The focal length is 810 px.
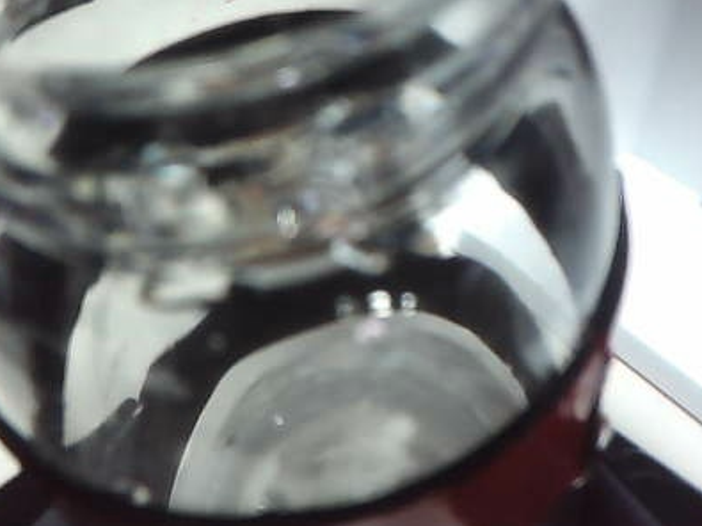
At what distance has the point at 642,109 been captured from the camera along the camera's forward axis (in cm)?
21.8

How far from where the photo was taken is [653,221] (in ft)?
0.78

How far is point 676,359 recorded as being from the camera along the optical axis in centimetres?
21.6

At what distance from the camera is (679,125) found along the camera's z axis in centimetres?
21.2

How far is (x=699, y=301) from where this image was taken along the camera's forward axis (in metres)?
0.22

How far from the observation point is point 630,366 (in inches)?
8.86

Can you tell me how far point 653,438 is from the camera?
0.720 ft

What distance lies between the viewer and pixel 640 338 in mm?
220
